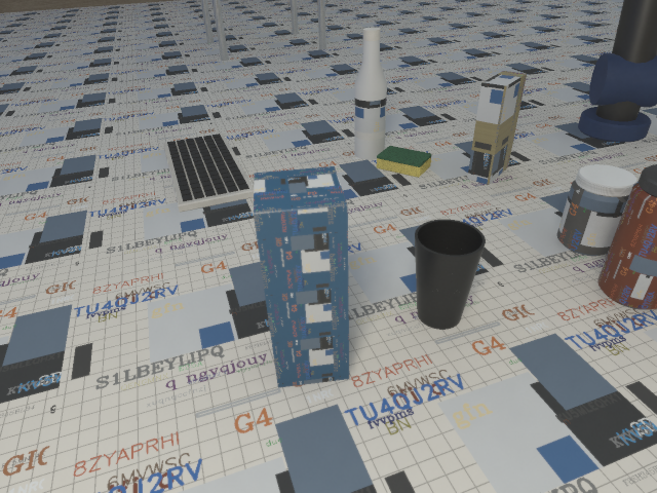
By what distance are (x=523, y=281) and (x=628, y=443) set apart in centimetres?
22.3

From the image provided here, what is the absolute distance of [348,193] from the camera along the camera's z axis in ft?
2.602

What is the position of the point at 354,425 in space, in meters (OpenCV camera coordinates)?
(0.024, 0.163, 0.420)

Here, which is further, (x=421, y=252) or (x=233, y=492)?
(x=421, y=252)

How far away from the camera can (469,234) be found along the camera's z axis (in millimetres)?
496

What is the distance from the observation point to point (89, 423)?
0.431 metres

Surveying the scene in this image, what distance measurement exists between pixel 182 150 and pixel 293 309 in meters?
0.644

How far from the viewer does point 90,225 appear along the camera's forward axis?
2.401ft

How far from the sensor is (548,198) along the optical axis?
29.76 inches

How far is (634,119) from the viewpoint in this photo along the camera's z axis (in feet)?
3.095

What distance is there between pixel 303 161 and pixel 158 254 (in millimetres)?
363

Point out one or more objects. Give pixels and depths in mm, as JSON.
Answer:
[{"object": "cup", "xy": [446, 272], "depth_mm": 462}, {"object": "keyboard", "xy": [205, 173], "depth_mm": 841}, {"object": "box", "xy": [304, 272], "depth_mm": 382}, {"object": "sponge", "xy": [403, 161], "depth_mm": 833}]

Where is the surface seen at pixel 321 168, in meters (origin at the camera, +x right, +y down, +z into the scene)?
(-0.006, -0.068, 0.406)

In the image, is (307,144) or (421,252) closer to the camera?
(421,252)

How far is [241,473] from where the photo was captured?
0.386 metres

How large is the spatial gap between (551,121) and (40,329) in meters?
1.059

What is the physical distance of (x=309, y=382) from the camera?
45.8 cm

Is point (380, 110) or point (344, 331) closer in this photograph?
point (344, 331)
